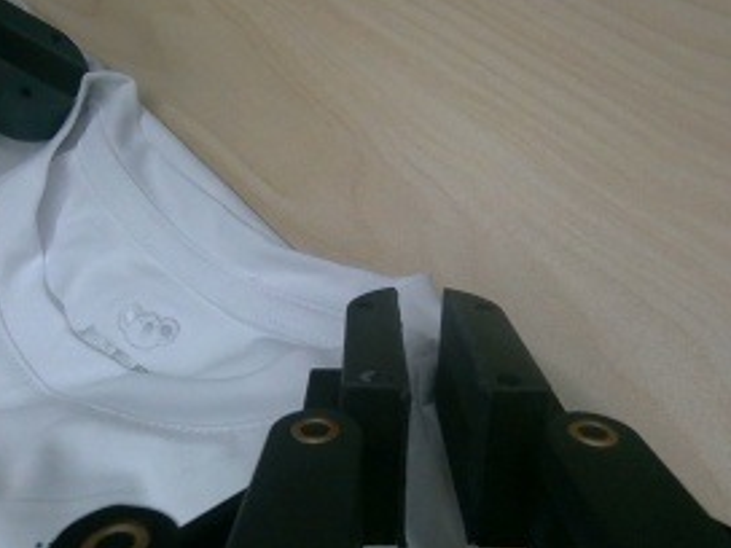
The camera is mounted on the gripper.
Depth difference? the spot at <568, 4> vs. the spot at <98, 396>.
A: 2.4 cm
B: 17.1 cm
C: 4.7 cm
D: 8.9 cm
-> C
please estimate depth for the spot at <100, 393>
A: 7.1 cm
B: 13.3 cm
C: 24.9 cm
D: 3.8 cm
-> B
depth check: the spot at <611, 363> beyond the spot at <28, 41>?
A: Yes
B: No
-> B
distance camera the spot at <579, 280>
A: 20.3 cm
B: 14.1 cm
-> B
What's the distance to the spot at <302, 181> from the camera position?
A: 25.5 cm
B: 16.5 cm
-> B
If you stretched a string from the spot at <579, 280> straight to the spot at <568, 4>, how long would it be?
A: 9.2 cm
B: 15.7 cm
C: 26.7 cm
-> A
